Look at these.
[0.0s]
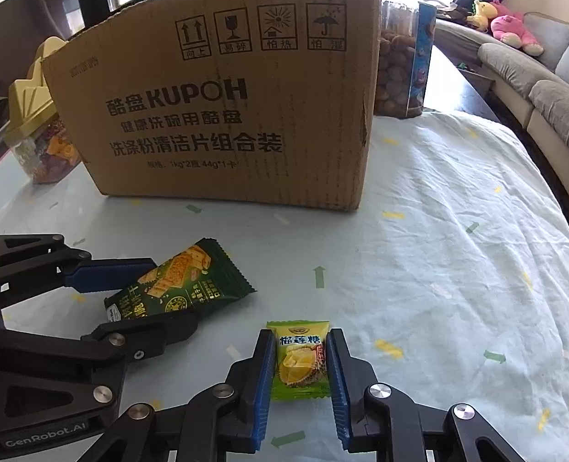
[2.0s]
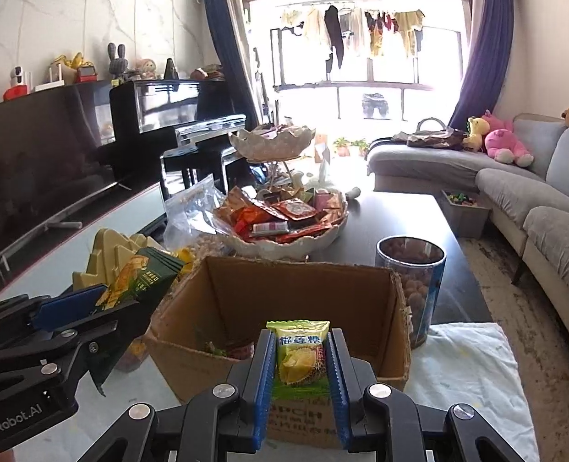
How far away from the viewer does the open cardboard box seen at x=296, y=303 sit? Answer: I'd estimate 33.7 cm.
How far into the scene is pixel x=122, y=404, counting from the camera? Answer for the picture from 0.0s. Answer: The camera is 11.4 cm from pixel x=122, y=404.
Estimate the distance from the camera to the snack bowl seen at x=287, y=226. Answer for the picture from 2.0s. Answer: Maybe 54.3 cm.
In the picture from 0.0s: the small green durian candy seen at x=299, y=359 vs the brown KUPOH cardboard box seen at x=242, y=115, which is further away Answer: the brown KUPOH cardboard box
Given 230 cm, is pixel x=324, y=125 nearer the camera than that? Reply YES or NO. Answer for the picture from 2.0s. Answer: NO
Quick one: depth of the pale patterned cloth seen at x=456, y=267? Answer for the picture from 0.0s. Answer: The pale patterned cloth seen at x=456, y=267 sits about 15.2 cm away.
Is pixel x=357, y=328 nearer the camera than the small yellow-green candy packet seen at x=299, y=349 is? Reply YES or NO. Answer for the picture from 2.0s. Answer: NO
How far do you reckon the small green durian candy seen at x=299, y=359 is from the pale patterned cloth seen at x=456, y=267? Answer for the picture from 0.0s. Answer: Close to 11.7 cm.
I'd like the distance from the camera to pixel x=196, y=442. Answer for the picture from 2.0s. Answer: 5.0 cm or so.
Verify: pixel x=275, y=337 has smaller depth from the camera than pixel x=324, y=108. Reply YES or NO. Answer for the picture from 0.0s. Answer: YES
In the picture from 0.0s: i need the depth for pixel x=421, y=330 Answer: I'd estimate 12.9 cm.
